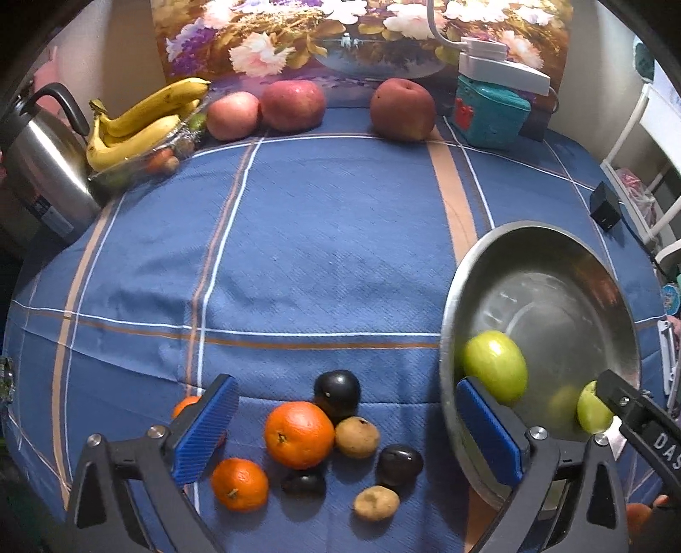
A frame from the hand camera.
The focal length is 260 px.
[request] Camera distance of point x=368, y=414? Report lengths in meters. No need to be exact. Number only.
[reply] 0.15
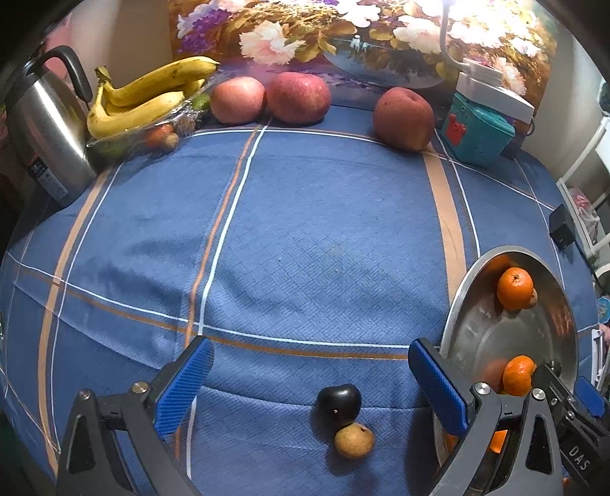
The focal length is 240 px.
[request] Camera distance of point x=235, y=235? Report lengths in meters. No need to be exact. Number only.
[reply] 0.18
